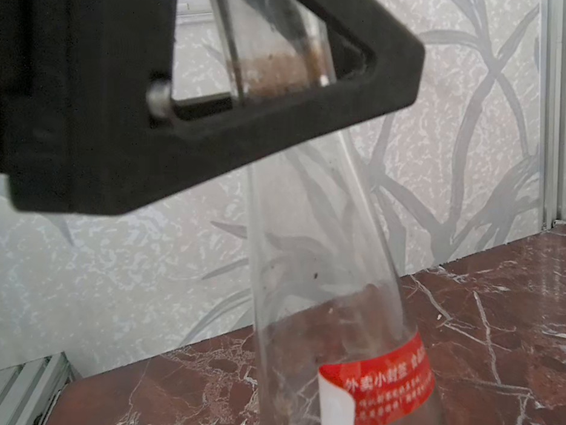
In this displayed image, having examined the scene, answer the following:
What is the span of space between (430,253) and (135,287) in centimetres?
41.3

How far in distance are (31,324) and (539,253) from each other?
640mm

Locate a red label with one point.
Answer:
(391,381)

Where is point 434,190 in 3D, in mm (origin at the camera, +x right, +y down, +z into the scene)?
(225, -30, 576)

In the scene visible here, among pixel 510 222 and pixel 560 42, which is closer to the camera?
pixel 560 42

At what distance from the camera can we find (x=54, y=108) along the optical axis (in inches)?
2.75

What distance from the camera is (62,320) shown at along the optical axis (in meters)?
0.544

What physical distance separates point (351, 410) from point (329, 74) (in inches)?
3.34

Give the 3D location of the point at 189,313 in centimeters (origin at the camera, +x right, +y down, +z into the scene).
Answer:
(-11.9, 12.4, 56.5)

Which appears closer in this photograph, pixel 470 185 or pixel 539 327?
pixel 539 327

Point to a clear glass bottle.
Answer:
(324, 285)

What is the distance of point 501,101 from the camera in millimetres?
555

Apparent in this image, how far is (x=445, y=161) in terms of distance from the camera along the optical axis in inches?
22.30

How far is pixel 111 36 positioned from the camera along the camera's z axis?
68 millimetres

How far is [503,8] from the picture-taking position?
52.1 cm

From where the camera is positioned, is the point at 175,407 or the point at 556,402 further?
the point at 175,407

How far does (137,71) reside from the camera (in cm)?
7.1

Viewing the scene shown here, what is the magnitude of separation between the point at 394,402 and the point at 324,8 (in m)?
0.095

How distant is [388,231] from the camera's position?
1.904ft
